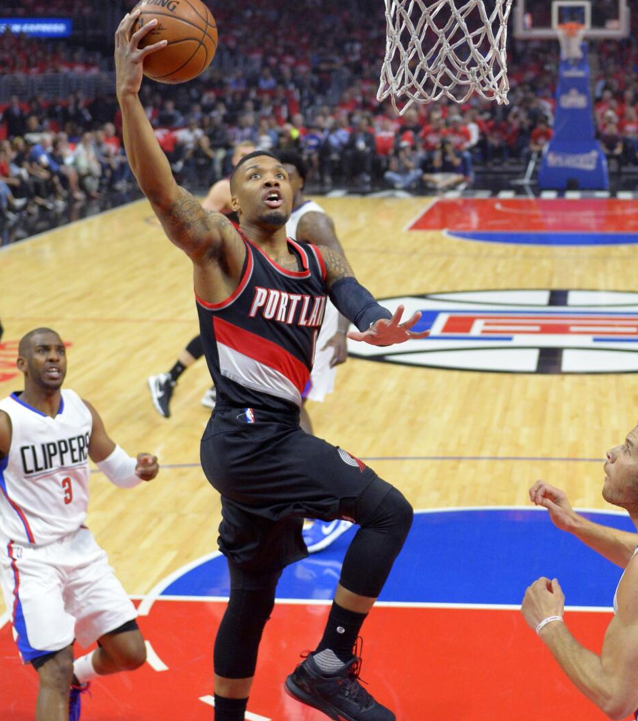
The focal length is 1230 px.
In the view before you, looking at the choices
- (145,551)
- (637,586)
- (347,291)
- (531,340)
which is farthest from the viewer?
(531,340)

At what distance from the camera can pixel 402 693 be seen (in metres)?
4.80

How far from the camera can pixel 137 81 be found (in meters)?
3.37

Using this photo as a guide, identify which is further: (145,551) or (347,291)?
(145,551)

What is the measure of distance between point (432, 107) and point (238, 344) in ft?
73.5

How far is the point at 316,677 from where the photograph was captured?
3759 millimetres

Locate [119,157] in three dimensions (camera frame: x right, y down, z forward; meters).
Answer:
(-3.70, -3.75, 22.98)

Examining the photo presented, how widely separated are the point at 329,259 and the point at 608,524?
326 cm

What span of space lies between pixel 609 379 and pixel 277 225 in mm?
6261

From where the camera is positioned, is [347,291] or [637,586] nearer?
[637,586]

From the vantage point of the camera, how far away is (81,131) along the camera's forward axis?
77.1ft

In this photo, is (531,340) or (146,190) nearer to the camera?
(146,190)

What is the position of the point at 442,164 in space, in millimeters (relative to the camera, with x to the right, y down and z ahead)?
(2269, -3599, 22733)

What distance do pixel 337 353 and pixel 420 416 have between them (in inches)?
90.0

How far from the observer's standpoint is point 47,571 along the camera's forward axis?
425 centimetres

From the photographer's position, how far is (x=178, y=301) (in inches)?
501

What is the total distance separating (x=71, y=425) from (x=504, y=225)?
1393 cm

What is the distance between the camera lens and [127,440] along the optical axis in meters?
8.20

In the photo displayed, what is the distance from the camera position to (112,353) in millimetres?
10622

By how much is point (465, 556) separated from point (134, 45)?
3.54m

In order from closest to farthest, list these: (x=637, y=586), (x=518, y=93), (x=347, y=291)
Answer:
(x=637, y=586) < (x=347, y=291) < (x=518, y=93)

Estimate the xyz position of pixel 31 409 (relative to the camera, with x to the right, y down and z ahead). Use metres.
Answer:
(-1.02, 0.17, 4.39)

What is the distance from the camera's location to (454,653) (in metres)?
5.15
